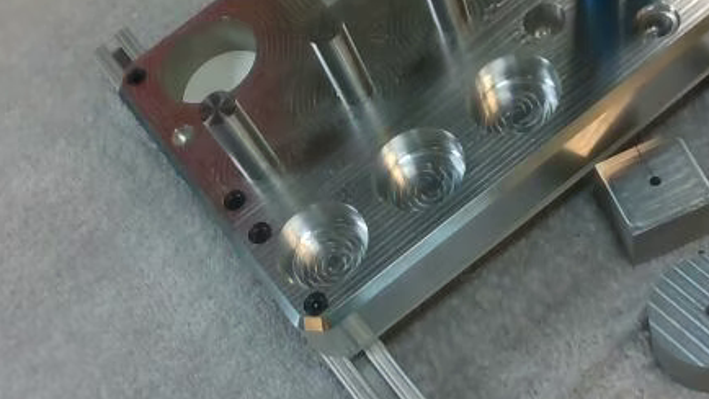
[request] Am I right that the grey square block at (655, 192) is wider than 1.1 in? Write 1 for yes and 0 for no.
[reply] 1
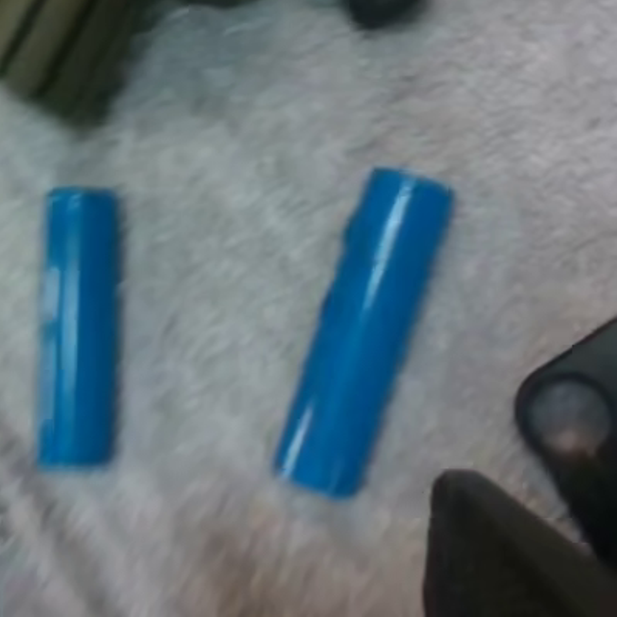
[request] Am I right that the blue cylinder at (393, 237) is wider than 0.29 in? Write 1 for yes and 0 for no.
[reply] 1
